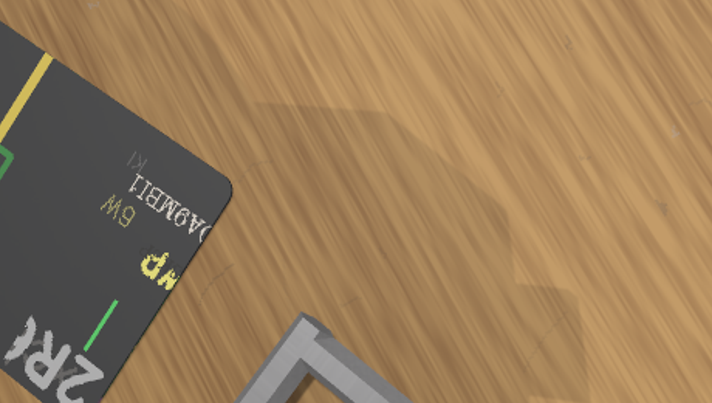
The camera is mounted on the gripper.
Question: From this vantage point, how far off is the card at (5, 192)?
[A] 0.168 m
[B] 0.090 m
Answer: A

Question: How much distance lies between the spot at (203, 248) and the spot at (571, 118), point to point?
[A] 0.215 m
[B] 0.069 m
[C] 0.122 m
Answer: B

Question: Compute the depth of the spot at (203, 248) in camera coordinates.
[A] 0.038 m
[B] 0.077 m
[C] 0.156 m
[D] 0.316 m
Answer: C

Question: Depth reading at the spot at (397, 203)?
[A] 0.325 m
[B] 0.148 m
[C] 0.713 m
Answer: B

